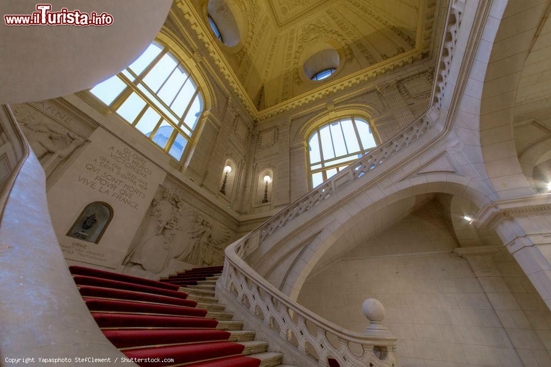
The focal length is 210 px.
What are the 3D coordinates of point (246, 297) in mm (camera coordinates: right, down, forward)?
(-462, 1798, 3219)

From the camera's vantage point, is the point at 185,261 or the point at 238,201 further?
the point at 238,201

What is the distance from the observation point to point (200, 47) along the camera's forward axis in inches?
363

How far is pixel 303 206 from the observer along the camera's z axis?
493cm

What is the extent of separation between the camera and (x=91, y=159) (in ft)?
15.8

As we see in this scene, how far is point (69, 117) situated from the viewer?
4.70 metres

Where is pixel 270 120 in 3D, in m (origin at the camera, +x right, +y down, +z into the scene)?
(-0.31, -3.71, 12.01)

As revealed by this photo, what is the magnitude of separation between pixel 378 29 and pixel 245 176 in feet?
34.9

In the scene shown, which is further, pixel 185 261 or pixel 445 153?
pixel 185 261

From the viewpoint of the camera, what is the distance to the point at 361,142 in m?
9.09

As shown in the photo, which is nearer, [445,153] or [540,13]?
[540,13]

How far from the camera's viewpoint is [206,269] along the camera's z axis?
219 inches

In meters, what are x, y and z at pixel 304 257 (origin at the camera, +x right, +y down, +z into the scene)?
(0.60, 1.53, 4.26)

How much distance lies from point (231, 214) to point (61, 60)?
22.2ft

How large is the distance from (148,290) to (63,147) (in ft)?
13.1

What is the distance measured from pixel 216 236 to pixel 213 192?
1.69 m

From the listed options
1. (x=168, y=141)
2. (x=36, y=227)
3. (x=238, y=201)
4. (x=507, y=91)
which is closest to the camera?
(x=36, y=227)

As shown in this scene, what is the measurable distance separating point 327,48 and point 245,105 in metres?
6.08

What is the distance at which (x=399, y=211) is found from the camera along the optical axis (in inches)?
219

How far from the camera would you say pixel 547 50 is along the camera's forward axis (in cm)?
331

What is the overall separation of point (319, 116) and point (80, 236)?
1012 cm

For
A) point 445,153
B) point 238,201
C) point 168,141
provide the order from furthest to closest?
1. point 238,201
2. point 168,141
3. point 445,153

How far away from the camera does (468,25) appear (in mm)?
2994
